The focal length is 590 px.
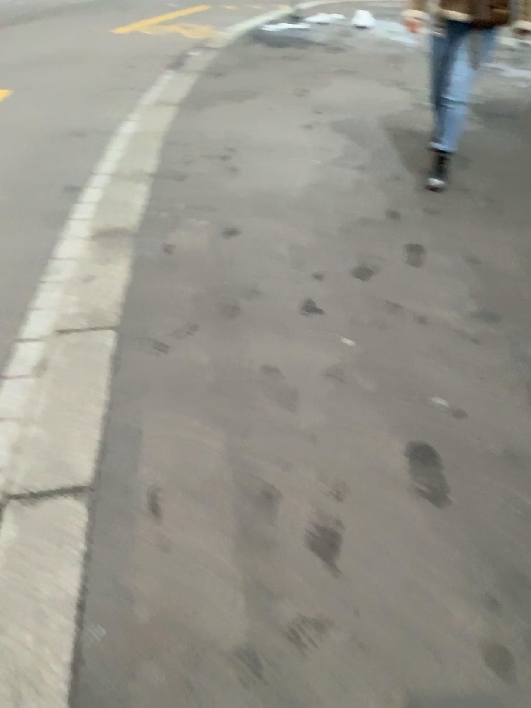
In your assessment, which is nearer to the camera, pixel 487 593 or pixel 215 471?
pixel 487 593

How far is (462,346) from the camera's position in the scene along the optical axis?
86.6 inches

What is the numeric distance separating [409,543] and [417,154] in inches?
120

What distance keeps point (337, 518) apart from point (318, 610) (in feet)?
0.88

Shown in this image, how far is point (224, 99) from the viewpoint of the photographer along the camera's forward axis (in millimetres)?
4943

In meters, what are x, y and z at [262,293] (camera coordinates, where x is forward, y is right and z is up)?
(2.50, -0.01, 0.26)

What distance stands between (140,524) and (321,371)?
2.73 ft

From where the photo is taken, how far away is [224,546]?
1532 millimetres

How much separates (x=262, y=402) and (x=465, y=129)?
132 inches

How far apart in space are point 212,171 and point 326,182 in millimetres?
715

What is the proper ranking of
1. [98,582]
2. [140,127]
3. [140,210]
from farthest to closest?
[140,127] → [140,210] → [98,582]

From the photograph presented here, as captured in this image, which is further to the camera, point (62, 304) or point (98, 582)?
point (62, 304)

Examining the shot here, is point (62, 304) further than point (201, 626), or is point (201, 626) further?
point (62, 304)

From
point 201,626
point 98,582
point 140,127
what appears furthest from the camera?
point 140,127

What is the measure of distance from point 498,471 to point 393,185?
2.20 meters

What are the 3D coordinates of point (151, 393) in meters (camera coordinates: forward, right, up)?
(2.00, -0.39, -0.14)

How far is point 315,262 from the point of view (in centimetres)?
271

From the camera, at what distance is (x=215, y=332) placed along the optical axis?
2.27m

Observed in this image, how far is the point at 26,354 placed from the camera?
2232mm

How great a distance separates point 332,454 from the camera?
178 cm

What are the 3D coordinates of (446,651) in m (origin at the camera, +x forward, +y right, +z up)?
(1.31, 0.40, -0.66)

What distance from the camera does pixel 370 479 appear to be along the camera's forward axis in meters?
1.71

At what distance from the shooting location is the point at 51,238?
2.98 m
